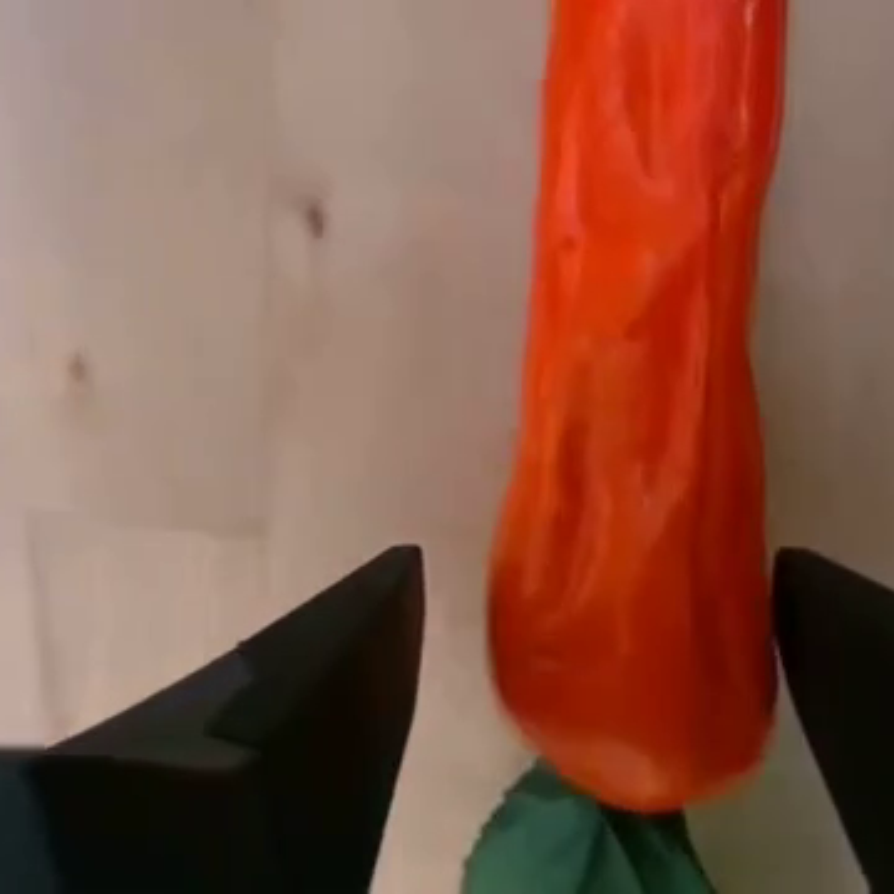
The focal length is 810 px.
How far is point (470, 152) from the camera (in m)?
0.120
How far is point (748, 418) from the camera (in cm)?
9.2
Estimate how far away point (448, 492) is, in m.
0.127
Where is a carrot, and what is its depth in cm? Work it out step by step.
Location: (644, 425)
Edges: (518, 437), (761, 458)
Apparent size = sqrt((761 - 518)^2 + (458 - 437)^2) = 244 px
Real size: about 2.8 cm
Distance from the camera = focal length * real size / apparent size = 810 * 2.8 / 244 = 9.3 cm
